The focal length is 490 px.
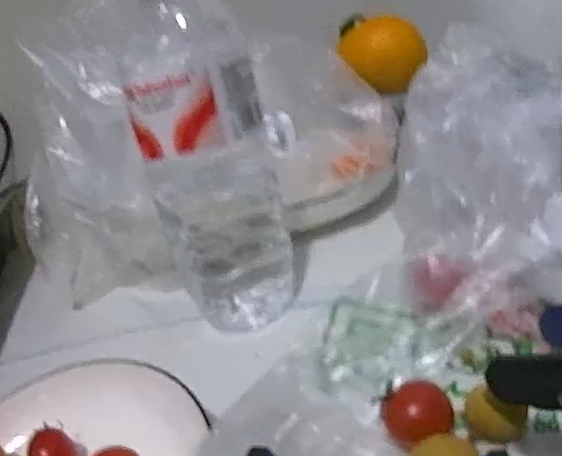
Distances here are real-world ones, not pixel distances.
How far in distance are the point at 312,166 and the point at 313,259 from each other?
0.066 meters

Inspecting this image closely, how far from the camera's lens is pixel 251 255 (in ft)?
0.868

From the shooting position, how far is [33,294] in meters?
0.417

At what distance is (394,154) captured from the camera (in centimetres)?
35.8

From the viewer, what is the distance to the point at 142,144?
0.242 meters

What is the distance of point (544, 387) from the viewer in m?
0.127

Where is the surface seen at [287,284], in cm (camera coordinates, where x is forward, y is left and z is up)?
(28.6, -0.4, -3.3)

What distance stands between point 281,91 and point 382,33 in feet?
0.596

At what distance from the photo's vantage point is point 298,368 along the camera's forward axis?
201mm

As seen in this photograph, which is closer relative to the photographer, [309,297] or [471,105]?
[471,105]

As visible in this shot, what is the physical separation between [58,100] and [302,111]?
6.91 inches

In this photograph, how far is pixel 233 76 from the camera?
23.3 centimetres

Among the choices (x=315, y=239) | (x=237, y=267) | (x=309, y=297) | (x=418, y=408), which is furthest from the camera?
(x=315, y=239)

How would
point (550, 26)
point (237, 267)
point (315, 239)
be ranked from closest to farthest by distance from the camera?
point (237, 267)
point (315, 239)
point (550, 26)

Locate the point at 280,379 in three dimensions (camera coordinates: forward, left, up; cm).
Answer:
(19.1, 0.1, -6.1)

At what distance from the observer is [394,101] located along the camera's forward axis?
49.4 cm

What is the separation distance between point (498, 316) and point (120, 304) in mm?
265

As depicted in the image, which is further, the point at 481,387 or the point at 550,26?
the point at 550,26

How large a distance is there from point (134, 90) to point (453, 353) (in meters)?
0.198

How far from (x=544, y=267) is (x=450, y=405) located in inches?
2.90

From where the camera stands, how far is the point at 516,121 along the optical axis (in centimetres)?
21.7

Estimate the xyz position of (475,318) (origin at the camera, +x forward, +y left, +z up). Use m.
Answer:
(0.201, -0.086, -0.038)
